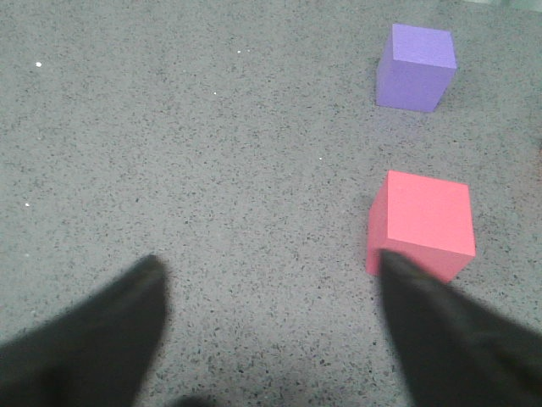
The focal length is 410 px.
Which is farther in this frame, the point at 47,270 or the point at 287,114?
the point at 287,114

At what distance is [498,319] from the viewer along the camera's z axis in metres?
0.077

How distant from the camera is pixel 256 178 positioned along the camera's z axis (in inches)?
14.86

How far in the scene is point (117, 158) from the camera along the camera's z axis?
380 millimetres

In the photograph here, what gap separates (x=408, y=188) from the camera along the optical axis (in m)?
0.307

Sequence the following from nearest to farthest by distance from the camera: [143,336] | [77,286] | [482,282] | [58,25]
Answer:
[143,336], [77,286], [482,282], [58,25]

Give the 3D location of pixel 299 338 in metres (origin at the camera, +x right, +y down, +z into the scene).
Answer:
(0.020, 0.110, 0.298)

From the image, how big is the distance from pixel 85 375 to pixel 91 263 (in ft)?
0.890

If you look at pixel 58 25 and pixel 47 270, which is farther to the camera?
pixel 58 25

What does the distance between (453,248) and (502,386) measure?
0.230m

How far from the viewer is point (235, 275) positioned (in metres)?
0.322

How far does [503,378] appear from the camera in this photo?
0.067 metres

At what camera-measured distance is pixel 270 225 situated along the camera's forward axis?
1.148 ft

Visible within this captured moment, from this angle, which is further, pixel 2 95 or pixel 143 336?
pixel 2 95

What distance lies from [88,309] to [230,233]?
0.262 meters

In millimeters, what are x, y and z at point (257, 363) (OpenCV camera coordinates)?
(-10, 123, 287)

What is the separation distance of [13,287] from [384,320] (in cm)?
29.8

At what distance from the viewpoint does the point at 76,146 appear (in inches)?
15.17

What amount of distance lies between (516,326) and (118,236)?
0.310 meters

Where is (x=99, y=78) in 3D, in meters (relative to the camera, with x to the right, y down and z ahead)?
(-0.181, -0.111, 0.439)

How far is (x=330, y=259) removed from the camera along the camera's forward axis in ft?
1.101

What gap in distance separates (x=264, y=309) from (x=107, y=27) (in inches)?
14.91

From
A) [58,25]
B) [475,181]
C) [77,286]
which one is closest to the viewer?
[77,286]
